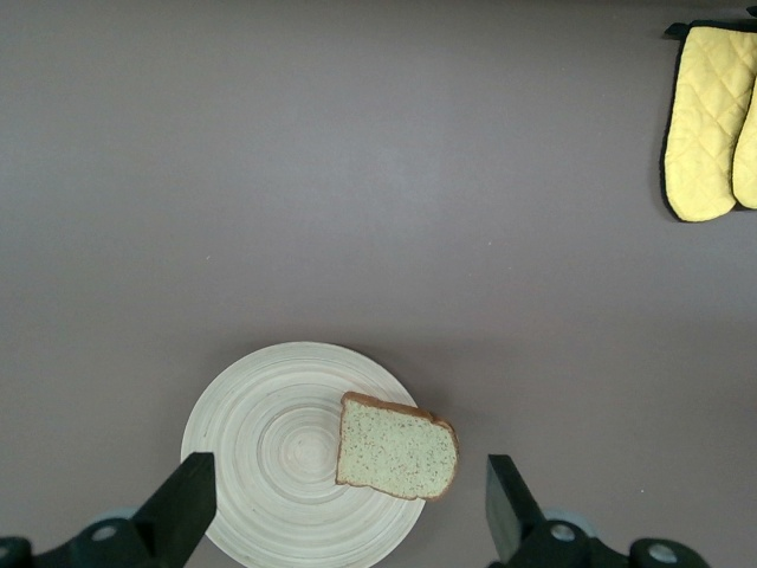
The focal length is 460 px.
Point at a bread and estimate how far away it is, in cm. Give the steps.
Location: (398, 450)
Edges: (340, 436), (456, 463)
Apparent span = √((456 - 340)² + (463 - 436)²) = 119 px
Real span ≈ 12.8 cm
Distance from the camera = focal length × real span / apparent span = 460 × 12.8 / 119 = 49.5 cm
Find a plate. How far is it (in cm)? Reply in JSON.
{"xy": [266, 417], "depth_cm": 54.3}
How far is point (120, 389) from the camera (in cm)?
56.9
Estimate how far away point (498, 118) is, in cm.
54.5
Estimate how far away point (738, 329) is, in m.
0.57
